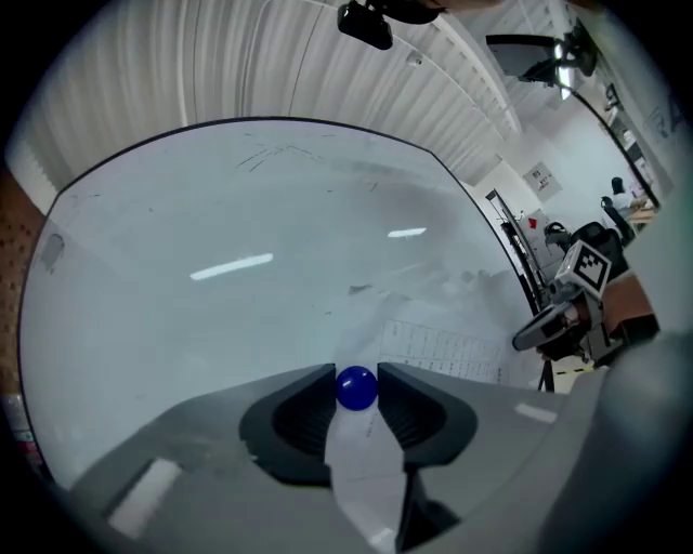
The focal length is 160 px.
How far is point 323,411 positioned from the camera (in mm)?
81

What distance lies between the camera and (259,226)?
165 millimetres

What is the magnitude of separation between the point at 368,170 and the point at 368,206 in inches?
4.34

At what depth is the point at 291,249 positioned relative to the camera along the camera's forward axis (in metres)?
0.167

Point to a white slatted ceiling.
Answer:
(271,64)

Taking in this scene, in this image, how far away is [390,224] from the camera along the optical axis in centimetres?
23.2

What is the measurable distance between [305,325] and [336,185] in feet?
0.678

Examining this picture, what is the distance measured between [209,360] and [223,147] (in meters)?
0.329

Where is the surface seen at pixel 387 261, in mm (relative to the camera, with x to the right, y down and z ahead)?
(48, -22, 201)

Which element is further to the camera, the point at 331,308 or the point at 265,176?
the point at 265,176

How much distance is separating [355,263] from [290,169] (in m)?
0.183

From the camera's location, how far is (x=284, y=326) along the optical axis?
136 millimetres

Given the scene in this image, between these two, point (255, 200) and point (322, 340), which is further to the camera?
point (255, 200)

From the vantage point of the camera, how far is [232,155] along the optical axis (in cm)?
19.5

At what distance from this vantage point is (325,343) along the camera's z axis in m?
0.142

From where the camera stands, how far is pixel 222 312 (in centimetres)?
12.2

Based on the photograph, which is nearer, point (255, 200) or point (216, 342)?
point (216, 342)

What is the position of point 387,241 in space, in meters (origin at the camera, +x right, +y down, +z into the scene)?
(0.052, -0.050, 0.215)
